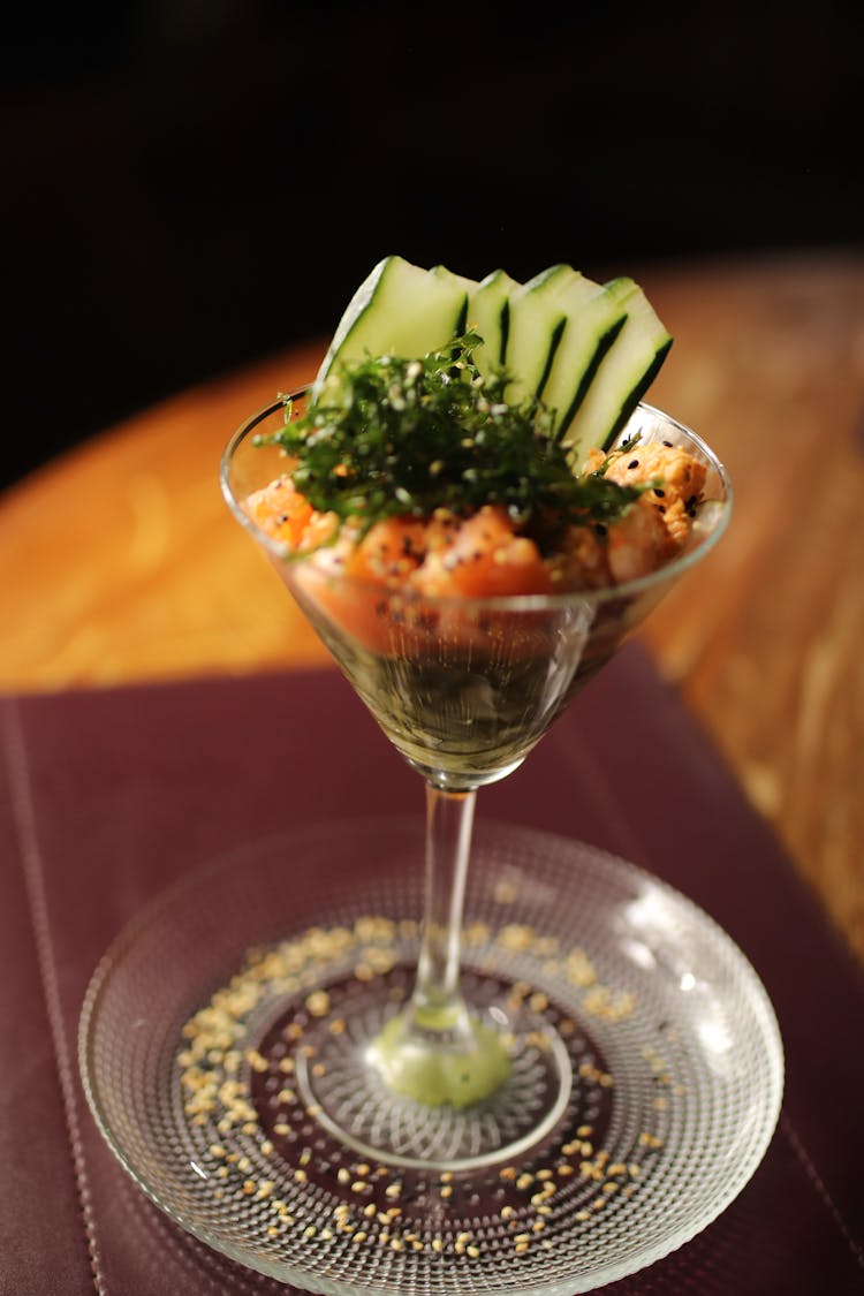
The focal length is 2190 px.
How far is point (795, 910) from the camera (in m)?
0.56
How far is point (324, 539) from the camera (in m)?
0.42
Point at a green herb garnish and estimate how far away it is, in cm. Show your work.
Location: (437, 446)
Opposite edges: (287, 421), (638, 487)
Apparent span = √((638 - 287)² + (487 - 421)²) = 357 px
Physical span ≈ 7.0 cm
Distance = focal length × physical span / apparent span = 2190 × 7.0 / 357 = 42.9 cm
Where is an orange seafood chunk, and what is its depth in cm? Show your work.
Location: (480, 558)
Opposite edges: (426, 553), (545, 566)
Apparent span = √((545 - 426)² + (566 - 553)²) = 120 px
Physical span ≈ 2.3 cm
Distance = focal length × physical span / apparent span = 2190 × 2.3 / 120 = 42.0 cm
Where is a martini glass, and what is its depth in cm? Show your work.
Location: (461, 748)
Opposite edges: (436, 1169), (643, 404)
Apparent span = √((643 - 436)² + (1169 - 404)²) = 793 px
Physical span ≈ 17.6 cm
Distance = focal length × physical span / apparent span = 2190 × 17.6 / 793 = 48.6 cm
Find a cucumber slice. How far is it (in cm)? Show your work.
Location: (620, 372)
Opposite edges: (581, 463), (648, 301)
Apparent span = √((648 - 581)² + (463 - 301)²) = 175 px
Physical span ≈ 3.6 cm
Distance = focal length × physical span / apparent span = 2190 × 3.6 / 175 = 45.1 cm
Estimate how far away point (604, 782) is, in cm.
60.3
